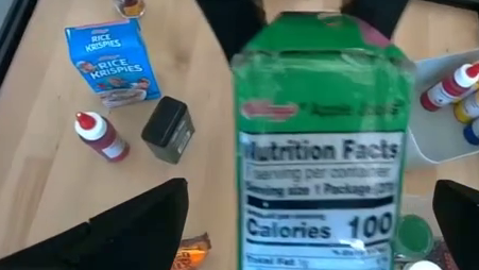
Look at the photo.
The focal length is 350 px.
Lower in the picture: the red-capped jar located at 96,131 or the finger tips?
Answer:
the finger tips
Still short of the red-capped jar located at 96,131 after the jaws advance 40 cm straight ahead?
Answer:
no
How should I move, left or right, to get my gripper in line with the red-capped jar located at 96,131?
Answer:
left
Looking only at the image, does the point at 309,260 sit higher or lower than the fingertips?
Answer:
lower
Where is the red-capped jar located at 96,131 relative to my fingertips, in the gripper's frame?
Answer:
20.6 cm to the left; 6.6 cm down; 24.2 cm forward
